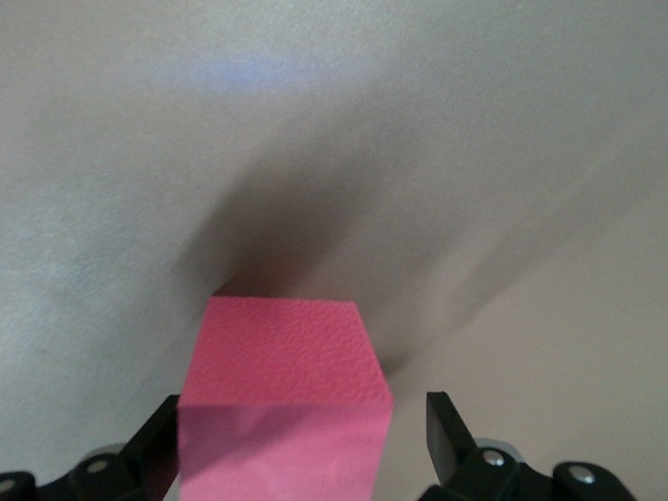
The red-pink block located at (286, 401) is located 5.9 centimeters from the end effector's fingertips.
